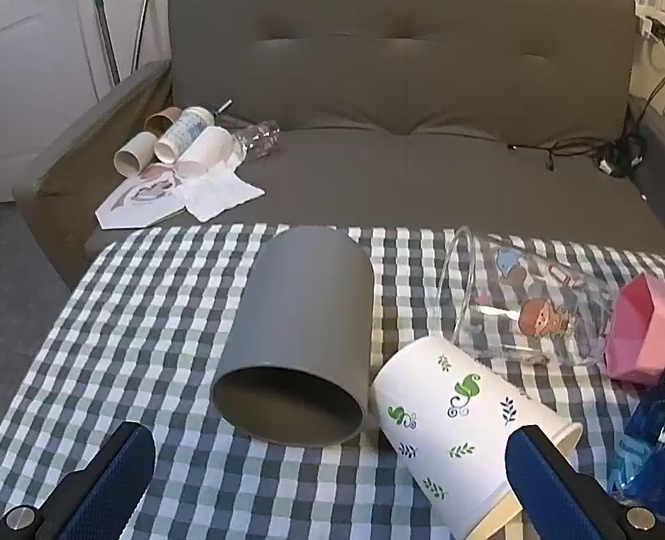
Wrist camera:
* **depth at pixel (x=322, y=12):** 34 inches
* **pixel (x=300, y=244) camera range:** 9 inches
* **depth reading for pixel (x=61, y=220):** 27 inches
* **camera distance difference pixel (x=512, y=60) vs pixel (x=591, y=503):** 31 inches
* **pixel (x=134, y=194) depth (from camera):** 32 inches
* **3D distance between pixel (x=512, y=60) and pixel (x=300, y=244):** 36 inches
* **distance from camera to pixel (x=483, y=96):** 36 inches
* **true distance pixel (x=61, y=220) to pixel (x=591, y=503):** 34 inches
